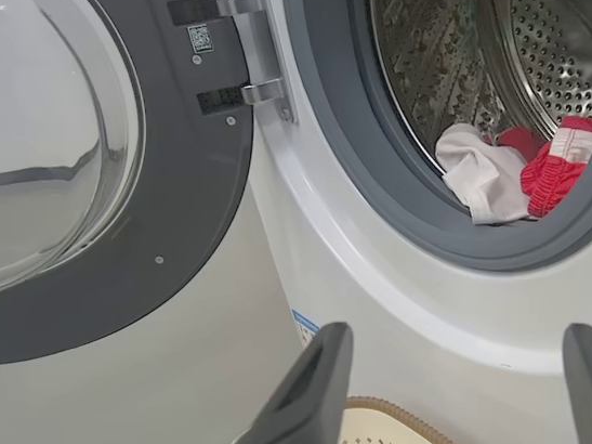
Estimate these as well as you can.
**So how far away from us is point x=511, y=406 in this picture in mm? Roughly is fine. Just the number.**
399

**Camera-wise, point x=376, y=382 or point x=457, y=171, which is closer?**
point x=457, y=171

**Point x=511, y=406 from point x=419, y=333, distance in mm? Roughly is fine. Just the number.**
111

